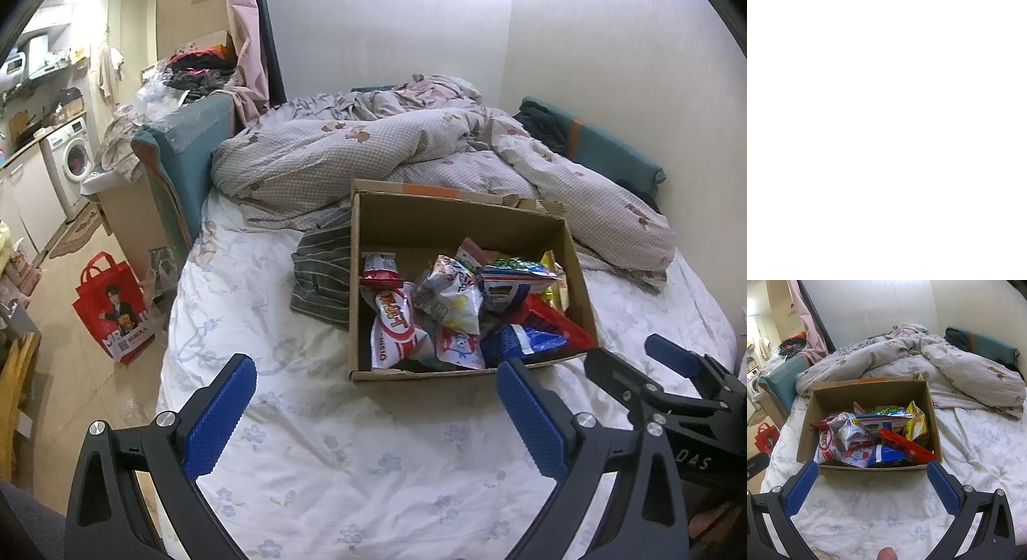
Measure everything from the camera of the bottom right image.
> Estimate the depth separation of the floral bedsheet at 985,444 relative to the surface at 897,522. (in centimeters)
Approximately 8.4 cm
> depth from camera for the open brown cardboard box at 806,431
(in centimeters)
Approximately 26.1 cm
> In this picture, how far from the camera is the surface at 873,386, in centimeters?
Approximately 29.6 cm
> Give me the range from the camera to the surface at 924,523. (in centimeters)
Approximately 18.8 cm
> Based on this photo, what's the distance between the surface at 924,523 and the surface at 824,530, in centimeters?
Approximately 20.0 cm
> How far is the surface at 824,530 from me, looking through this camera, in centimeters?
Approximately 17.8 cm
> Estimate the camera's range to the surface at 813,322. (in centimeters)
Approximately 80.5 cm
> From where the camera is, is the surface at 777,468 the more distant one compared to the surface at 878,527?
Yes
